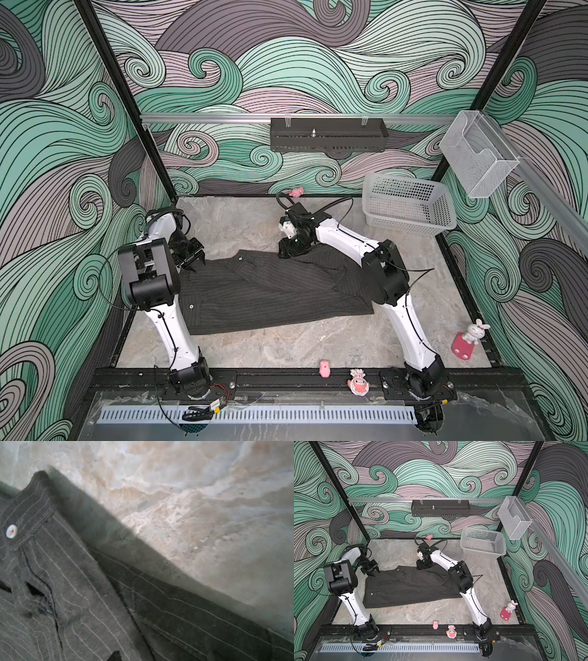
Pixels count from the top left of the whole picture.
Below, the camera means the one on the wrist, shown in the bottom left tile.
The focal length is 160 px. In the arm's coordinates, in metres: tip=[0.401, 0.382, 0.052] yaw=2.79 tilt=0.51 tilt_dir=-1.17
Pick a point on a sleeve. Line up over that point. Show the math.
Sleeve: pixel (90, 601)
Going straight down, the gripper lands at: (163, 654)
Error right in the image ≈ -0.058 m
Error up in the image ≈ 0.025 m
Image right, in the arm's axes = (cos(yaw), sin(yaw)) = (cos(2.79), sin(2.79)) = (-0.939, 0.344)
Image up, in the arm's axes = (-sin(yaw), cos(yaw)) = (-0.344, -0.939)
Move = error right * image right + error up * image up = -0.058 * (-0.939, 0.344) + 0.025 * (-0.344, -0.939) = (0.046, -0.043) m
New position = tip + move = (0.401, 0.382) + (0.046, -0.043) = (0.447, 0.339) m
Length of the move = sqrt(0.046^2 + (-0.043)^2) = 0.063 m
Lined up before moving (within 0.02 m)? 0.063 >= 0.02, so no
